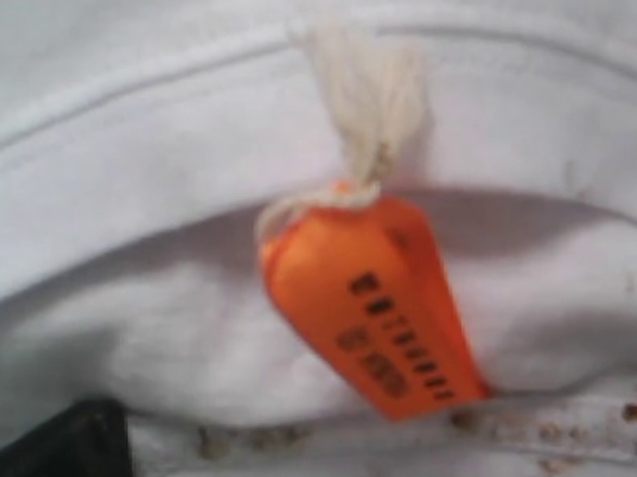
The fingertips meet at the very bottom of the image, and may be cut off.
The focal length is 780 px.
What lateral and vertical jog brings the TCP onto the line toward the orange tag at <364, 300>, in cm? left: 1.0 centimeters, then up: 3.4 centimeters
how far should the hand go to the side and up or down to be in front of the collar at <452, 468>
I need it in cm. right: 0.1 centimeters, then down: 0.5 centimeters
